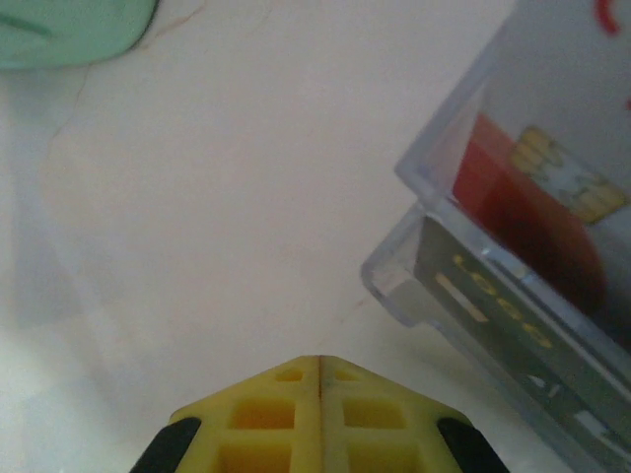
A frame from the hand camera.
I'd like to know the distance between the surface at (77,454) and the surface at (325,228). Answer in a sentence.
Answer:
From the surface at (77,454) to the surface at (325,228) it is 225 millimeters.
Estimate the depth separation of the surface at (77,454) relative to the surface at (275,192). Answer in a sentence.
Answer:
Taking the surface at (275,192) as the reference, the surface at (77,454) is farther away by 106 millimeters.
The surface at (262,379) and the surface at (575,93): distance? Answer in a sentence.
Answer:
The surface at (575,93) lies at a distance from the surface at (262,379) of about 82 millimeters.
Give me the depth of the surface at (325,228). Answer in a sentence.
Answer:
In camera coordinates, the surface at (325,228) has a depth of 111 millimeters.
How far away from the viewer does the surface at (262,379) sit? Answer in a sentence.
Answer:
Seen from the camera, the surface at (262,379) lies at a depth of 78 millimeters.
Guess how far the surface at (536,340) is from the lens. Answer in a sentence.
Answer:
The camera sees the surface at (536,340) at a depth of 76 millimeters.
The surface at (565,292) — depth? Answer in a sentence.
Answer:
Relative to the camera, the surface at (565,292) sits at a depth of 75 millimeters.
